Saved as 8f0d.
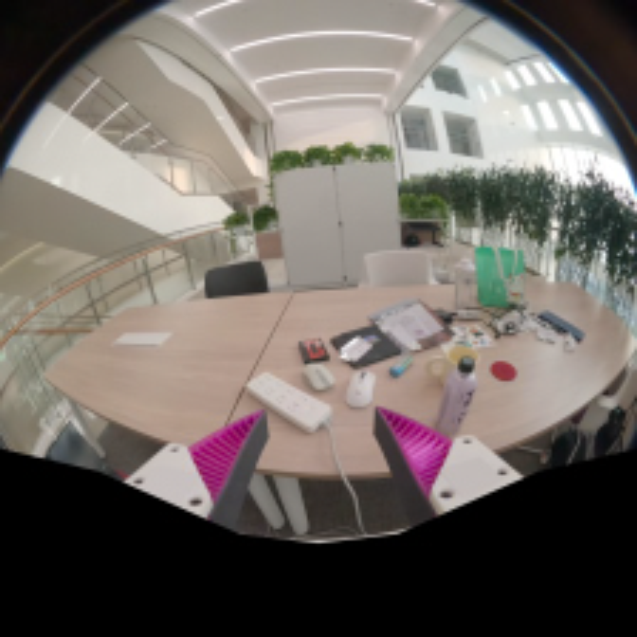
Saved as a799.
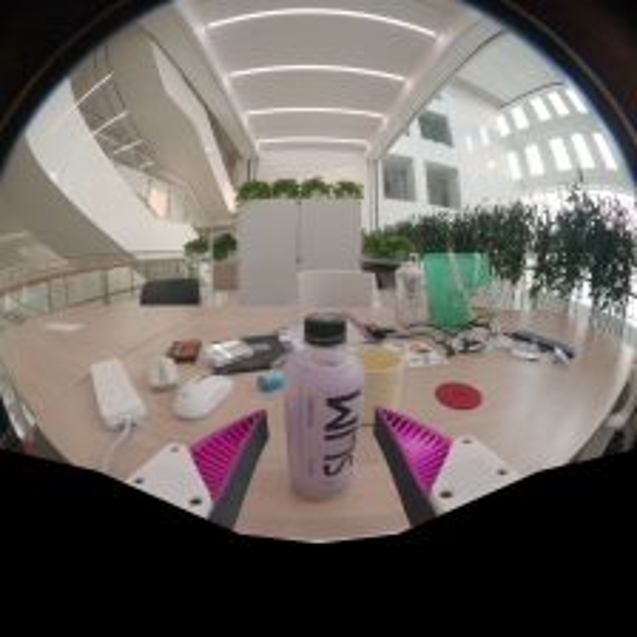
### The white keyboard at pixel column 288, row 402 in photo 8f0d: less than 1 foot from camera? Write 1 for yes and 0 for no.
0

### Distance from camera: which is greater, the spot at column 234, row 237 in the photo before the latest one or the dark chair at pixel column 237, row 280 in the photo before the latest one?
spot at column 234, row 237 in the photo before the latest one

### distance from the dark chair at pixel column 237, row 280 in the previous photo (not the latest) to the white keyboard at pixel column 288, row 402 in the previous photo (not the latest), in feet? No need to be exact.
4

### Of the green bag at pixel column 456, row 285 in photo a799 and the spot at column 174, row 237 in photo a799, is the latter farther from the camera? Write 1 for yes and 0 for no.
1

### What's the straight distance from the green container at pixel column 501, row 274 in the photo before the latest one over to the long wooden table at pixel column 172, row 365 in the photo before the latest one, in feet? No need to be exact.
4

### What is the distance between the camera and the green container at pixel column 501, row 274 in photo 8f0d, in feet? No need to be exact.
3

